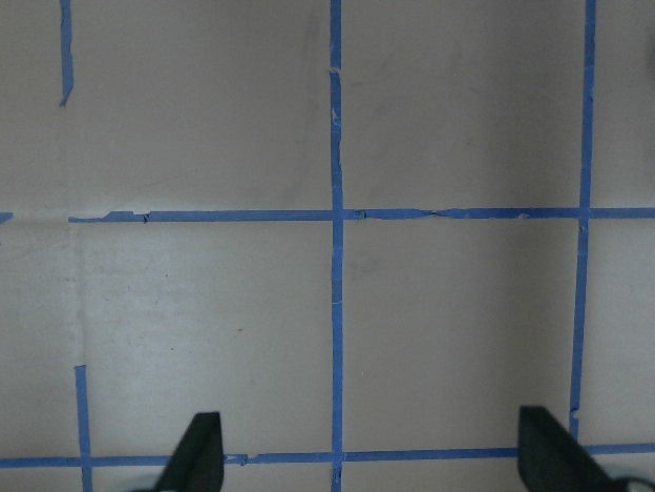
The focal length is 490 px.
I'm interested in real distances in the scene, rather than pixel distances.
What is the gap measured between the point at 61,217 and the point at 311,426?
309mm

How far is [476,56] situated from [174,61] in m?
0.276

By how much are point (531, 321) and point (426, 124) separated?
216mm

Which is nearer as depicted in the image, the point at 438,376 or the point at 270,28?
the point at 270,28

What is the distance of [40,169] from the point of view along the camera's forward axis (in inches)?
17.71

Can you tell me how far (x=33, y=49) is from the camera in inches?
17.29

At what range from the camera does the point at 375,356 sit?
0.476m

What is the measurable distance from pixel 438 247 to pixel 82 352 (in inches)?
13.95

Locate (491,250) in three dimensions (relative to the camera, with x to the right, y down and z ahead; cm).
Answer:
(15.8, 0.5, 46.8)

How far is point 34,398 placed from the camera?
47.0cm

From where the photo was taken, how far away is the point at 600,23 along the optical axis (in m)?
0.450

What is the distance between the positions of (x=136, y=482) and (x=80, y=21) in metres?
0.437

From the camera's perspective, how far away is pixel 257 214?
0.459 meters

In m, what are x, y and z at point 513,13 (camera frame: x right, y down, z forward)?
(0.172, -0.215, 0.447)

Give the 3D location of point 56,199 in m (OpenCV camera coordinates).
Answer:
(-0.251, -0.043, 0.453)

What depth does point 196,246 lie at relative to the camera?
46.1 centimetres

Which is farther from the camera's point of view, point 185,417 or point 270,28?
point 185,417

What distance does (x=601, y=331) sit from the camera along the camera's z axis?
1.571 feet

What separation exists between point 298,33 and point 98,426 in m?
0.419

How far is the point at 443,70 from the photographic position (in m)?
0.451
